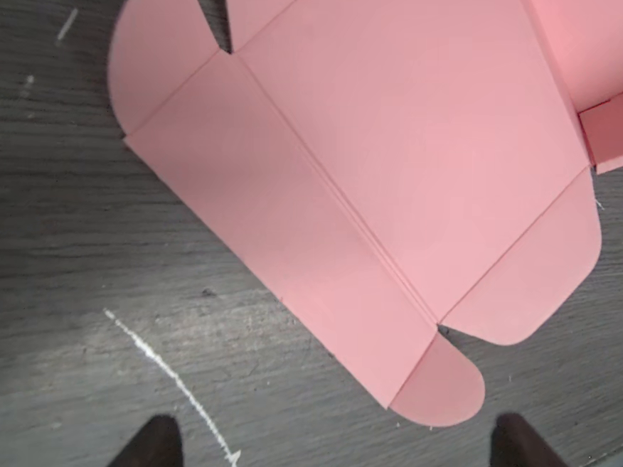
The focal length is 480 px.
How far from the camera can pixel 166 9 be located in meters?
0.13

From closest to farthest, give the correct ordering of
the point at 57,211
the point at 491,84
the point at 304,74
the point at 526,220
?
1. the point at 57,211
2. the point at 304,74
3. the point at 491,84
4. the point at 526,220

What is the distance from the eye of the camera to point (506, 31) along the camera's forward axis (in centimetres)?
17.8

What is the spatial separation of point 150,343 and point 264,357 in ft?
0.13

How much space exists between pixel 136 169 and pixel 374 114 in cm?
8.2

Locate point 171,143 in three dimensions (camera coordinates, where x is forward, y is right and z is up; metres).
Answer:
(0.143, -0.042, 0.026)

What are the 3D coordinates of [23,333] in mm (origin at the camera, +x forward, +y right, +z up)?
(137, -77, -24)

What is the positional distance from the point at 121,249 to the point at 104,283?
0.033 feet

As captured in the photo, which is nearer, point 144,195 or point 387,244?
point 144,195

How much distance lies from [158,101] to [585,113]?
0.607ft

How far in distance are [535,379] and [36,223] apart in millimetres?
250

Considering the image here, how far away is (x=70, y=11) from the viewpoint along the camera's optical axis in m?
0.12

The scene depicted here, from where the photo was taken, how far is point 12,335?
13.6 centimetres

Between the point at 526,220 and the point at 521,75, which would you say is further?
the point at 526,220

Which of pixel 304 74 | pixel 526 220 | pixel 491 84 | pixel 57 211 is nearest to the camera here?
pixel 57 211

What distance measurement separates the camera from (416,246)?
19.4 cm

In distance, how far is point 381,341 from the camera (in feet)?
0.66

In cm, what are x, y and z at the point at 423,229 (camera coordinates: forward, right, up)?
(19.2, 4.6, 0.3)

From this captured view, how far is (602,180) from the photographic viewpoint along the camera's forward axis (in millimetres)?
266

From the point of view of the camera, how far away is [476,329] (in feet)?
0.74

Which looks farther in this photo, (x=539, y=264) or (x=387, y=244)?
(x=539, y=264)

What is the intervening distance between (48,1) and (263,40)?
0.06 m

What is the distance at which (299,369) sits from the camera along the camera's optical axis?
7.30 inches
